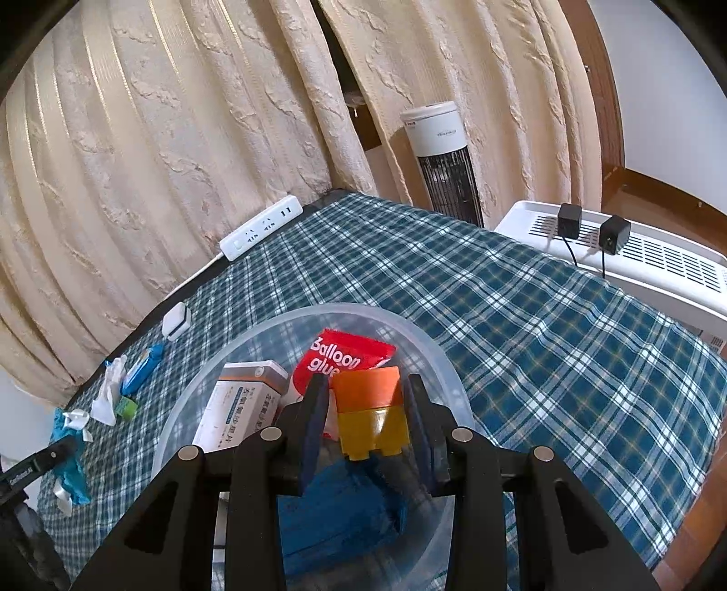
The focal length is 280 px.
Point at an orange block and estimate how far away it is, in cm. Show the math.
Location: (367, 388)
Edges: (364, 370), (369, 409)
Span in the image = √((369 - 364)² + (409 - 370)²) = 39 px
True span ≈ 1.9 cm
Depth = focal length × true span / span in the image = 280 × 1.9 / 39 = 13.6 cm
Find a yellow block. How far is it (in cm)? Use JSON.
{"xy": [382, 429], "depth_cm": 11.9}
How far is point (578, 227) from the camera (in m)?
0.359
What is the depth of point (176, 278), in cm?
51.9
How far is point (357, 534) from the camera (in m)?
0.095
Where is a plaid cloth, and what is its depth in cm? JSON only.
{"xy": [561, 362], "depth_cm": 13.4}
